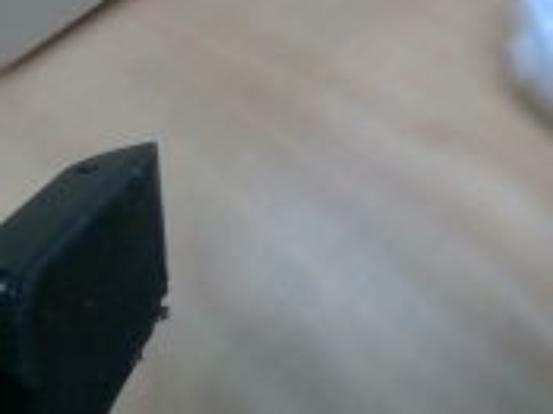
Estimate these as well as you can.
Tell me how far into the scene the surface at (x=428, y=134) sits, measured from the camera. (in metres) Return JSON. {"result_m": 0.141}
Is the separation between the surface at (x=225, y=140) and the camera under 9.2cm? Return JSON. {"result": false}
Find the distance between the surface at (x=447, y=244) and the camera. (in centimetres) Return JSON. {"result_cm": 12.8}
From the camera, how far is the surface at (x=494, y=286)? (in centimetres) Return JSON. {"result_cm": 12.3}
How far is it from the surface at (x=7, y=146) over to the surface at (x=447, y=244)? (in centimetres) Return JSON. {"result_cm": 8.8}
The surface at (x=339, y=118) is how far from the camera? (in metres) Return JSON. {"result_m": 0.144}
